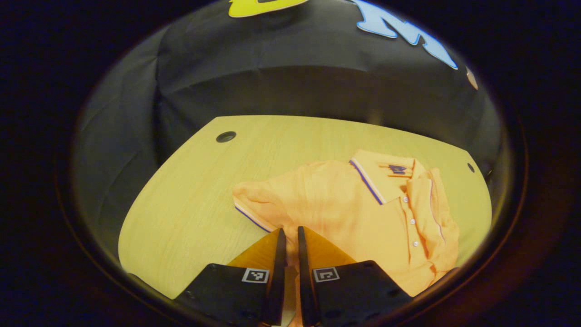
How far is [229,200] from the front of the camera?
21.2 centimetres

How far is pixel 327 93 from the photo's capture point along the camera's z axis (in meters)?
0.362

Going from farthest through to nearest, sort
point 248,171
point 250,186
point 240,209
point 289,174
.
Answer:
point 248,171, point 289,174, point 250,186, point 240,209

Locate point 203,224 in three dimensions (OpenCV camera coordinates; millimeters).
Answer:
(-130, 99, 174)

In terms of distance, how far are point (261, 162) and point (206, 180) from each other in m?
0.117

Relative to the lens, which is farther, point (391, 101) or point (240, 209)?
point (391, 101)

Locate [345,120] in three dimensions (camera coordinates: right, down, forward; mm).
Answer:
(172, -162, 405)

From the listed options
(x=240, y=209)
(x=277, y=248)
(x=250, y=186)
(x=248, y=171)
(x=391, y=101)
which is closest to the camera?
(x=277, y=248)

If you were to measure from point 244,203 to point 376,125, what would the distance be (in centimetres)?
45.3

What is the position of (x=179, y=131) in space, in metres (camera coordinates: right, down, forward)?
(-0.586, -0.213, 0.591)

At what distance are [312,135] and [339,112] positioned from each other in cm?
14.8

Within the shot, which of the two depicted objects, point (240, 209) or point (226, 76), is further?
point (226, 76)

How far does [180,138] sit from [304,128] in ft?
2.283

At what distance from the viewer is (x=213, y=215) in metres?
0.189

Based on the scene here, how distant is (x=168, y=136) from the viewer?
60.9 cm

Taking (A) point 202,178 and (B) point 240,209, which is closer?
(B) point 240,209

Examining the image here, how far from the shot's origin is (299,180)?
213mm

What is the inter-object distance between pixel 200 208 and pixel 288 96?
1.318 ft

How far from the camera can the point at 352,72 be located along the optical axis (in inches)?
11.53

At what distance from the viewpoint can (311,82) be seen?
347 millimetres

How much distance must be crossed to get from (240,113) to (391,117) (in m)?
0.519

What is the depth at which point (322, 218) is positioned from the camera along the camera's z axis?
0.570 ft

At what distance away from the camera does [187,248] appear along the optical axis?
141 mm
